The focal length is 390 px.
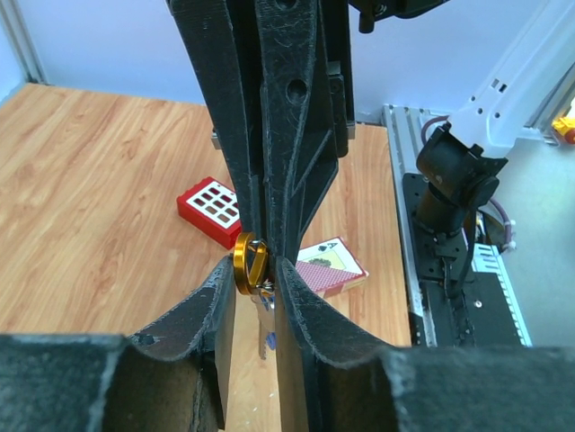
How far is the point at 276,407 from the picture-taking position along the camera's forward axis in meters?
0.378

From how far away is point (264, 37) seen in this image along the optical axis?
14.2cm

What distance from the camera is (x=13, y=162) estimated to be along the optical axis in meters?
0.575

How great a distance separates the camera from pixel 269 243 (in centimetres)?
16.1

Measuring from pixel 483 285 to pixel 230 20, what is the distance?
0.475 metres

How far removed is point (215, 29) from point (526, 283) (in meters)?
0.519

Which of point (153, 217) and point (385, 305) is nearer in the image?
point (385, 305)

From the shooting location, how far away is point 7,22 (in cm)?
68.7

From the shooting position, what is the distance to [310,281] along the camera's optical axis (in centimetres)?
46.0

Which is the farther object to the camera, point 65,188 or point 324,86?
point 65,188

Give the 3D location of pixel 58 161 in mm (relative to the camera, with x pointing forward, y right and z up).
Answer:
(586, -361, 86)

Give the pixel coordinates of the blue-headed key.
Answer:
(264, 315)

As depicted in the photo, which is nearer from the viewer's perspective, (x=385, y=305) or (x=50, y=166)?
(x=385, y=305)

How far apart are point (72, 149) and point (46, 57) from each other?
0.291 m

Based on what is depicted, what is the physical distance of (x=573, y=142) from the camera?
29.41 inches

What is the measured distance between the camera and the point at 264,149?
158 mm

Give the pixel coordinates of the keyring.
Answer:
(251, 265)

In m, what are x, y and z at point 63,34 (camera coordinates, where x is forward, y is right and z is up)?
(0.716, -0.433, 0.350)

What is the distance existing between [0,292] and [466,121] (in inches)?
22.40
